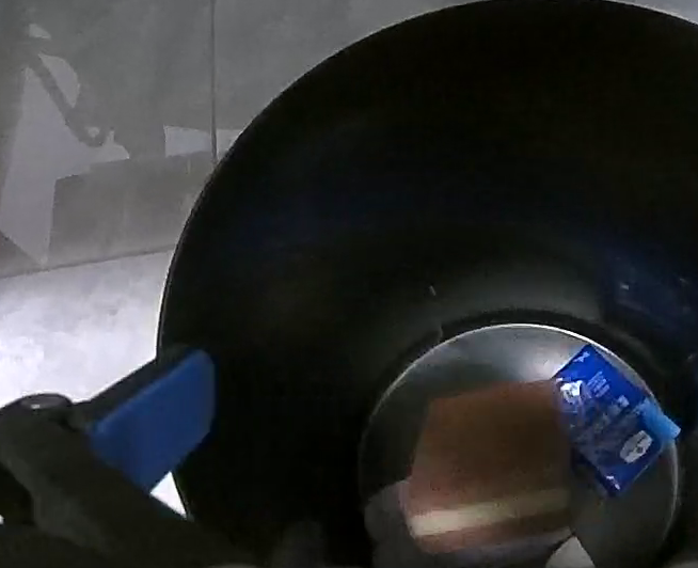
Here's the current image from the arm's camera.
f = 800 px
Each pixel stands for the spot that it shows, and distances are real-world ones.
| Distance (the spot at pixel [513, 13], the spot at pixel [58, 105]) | 466 mm. |
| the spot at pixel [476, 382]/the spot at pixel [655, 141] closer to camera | The spot at pixel [655, 141]. |
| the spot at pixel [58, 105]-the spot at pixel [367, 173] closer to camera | The spot at pixel [367, 173]. |
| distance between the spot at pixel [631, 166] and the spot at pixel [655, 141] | 18 mm. |
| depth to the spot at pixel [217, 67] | 593 mm. |
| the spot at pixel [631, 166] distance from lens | 286 mm. |
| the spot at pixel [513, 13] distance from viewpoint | 240 mm. |
